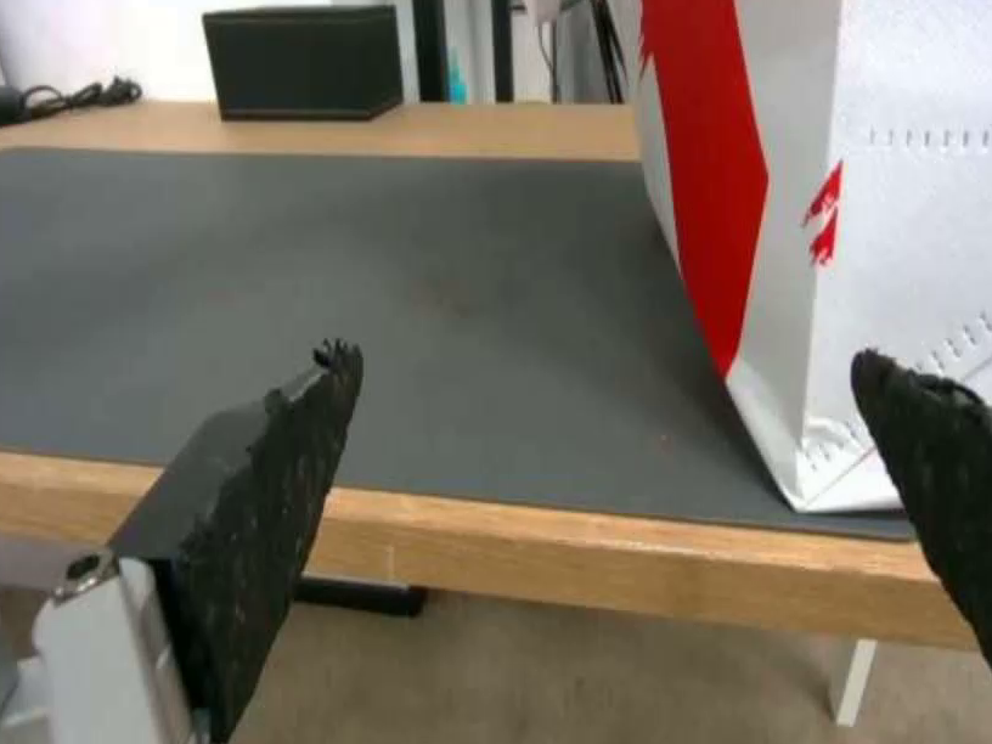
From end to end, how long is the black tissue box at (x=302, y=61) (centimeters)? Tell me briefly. From one end to the other, the black tissue box at (x=302, y=61) is roughly 23.2 cm.
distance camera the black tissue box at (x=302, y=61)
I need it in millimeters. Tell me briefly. In this image, the depth of the black tissue box at (x=302, y=61) is roughly 714 mm.
